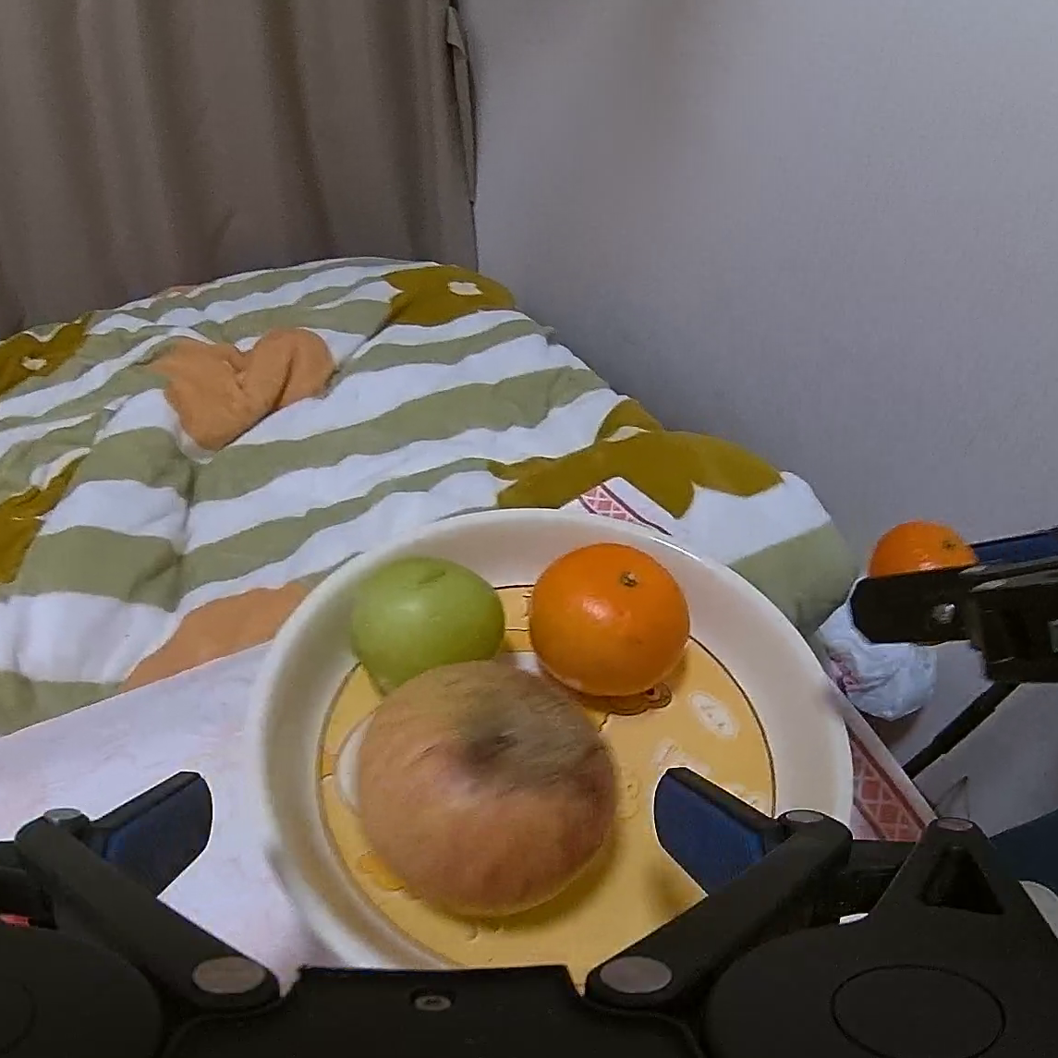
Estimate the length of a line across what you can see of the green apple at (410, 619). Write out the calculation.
Actual span ≈ 5.1 cm
Endpoints: (351, 639), (495, 591)
Apparent span = √((495 − 351)² + (639 − 591)²) = 152 px
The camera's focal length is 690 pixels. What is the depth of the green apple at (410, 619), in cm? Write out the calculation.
Depth = focal length × actual span / apparent span = 690 × 5.1 / 152 = 23.2 cm
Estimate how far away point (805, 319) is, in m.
0.620
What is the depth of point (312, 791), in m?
0.220
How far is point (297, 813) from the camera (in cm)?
20.5
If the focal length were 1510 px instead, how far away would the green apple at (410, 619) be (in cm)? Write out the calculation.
Depth = focal length × actual span / apparent span = 1510 × 5.1 / 152 = 50.7 cm
